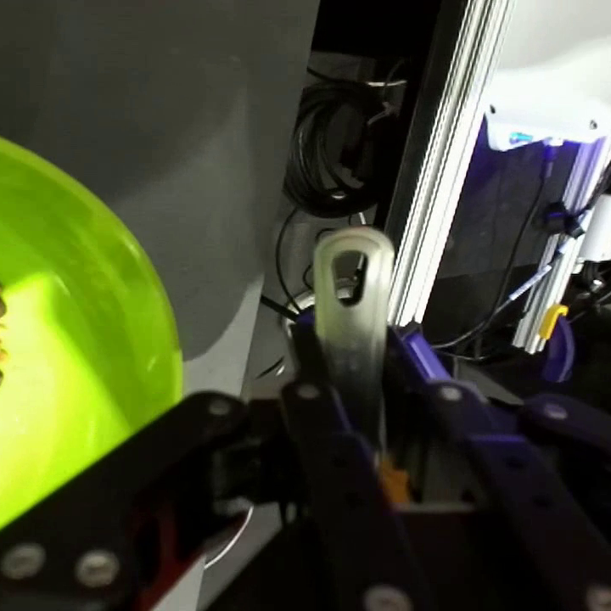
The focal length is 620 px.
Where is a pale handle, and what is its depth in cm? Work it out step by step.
Location: (348, 313)
Edge pixels: (316, 336), (386, 340)
Size in the image = √((386 − 316)² + (340 − 336)²) = 70 px
Actual size ≈ 1.7 cm
Distance from the camera = focal length × actual size / size in the image = 620 × 1.7 / 70 = 15.1 cm
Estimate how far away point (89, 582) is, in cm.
8.5
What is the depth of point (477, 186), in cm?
58.3
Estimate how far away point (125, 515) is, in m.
0.091
